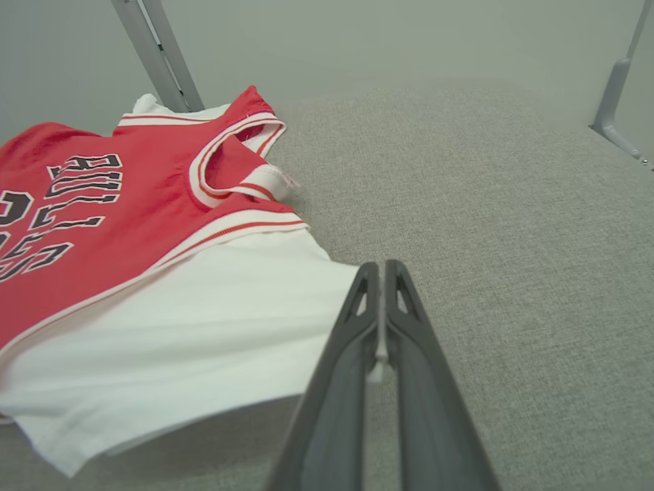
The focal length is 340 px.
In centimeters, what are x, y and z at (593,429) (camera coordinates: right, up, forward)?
(11.2, -7.8, 12.6)

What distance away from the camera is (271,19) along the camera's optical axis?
25.18 inches

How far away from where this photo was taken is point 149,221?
0.786 ft

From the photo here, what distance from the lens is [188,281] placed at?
6.96 inches

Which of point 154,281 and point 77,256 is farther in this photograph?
point 77,256

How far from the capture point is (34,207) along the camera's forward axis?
0.266 meters

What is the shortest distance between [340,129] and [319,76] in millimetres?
458

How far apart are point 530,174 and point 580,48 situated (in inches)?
29.10

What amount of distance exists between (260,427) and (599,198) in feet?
0.834

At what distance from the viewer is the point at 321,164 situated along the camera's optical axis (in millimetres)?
280

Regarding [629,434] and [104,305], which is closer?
[629,434]

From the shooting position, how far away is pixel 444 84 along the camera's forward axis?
0.394 meters

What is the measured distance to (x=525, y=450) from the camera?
0.128m

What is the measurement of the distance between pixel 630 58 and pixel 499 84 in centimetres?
66.0

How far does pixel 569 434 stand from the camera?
0.128 meters

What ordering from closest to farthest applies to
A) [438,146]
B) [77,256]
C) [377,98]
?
[77,256]
[438,146]
[377,98]

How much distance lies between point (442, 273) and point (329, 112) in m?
0.247

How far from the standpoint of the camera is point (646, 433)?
12.0 cm

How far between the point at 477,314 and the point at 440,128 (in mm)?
203

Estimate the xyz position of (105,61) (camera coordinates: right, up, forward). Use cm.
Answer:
(-41.4, 34.5, 66.6)

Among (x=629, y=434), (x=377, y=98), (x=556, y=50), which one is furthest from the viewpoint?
(x=556, y=50)

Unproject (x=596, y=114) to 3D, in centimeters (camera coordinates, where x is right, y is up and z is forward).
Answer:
(71.6, 35.0, 80.0)

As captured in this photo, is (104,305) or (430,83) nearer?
(104,305)
